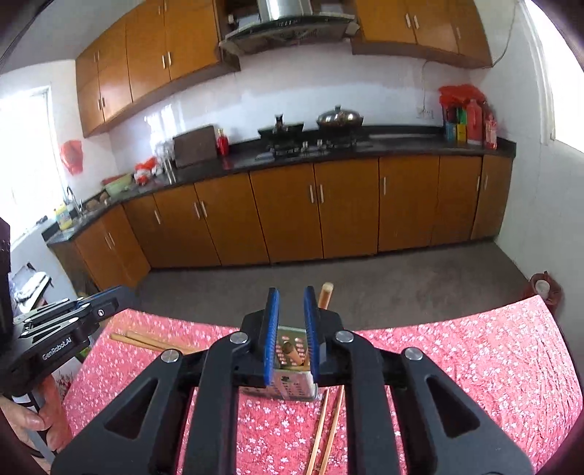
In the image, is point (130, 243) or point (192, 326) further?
point (130, 243)

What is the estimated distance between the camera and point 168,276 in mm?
1723

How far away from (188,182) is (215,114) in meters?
0.72

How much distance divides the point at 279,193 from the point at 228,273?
0.75 meters

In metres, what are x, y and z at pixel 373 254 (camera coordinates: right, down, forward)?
(0.603, 0.122, 1.577)

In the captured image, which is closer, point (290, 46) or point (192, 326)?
point (192, 326)

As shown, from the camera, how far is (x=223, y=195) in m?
1.36

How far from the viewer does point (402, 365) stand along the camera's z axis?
0.06 meters

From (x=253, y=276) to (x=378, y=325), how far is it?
3.053 ft

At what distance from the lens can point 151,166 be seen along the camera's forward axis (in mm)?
1769

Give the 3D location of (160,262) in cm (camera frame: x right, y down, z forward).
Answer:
(-114.7, 21.9, 172.8)

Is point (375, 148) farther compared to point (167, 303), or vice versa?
point (167, 303)

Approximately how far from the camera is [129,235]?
1535mm

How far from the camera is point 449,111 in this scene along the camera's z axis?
1270 millimetres

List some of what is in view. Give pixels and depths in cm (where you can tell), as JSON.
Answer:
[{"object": "red flowered cloth", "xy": [474, 365]}, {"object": "holder", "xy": [292, 383], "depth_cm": 25.1}]

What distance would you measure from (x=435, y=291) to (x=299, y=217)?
983mm

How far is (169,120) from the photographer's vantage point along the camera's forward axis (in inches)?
64.15

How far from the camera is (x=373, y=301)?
1222mm
